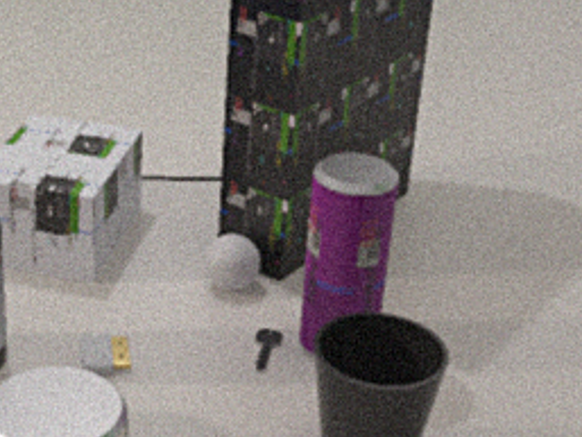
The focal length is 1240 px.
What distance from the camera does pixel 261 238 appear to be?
0.902 meters

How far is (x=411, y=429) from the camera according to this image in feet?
2.288

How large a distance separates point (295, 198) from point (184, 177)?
180 mm

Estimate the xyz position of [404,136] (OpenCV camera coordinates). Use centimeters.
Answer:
(9.1, -6.6, 100.4)

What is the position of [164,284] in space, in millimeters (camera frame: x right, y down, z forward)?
(-92, 48, 894)

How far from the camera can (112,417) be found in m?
0.698

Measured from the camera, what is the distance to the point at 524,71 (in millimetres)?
1315

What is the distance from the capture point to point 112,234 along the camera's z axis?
3.004ft

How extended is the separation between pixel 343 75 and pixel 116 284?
22.1 cm

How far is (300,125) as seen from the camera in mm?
856

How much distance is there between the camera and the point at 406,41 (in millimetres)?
951

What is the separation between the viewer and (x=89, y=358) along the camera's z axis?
791 mm
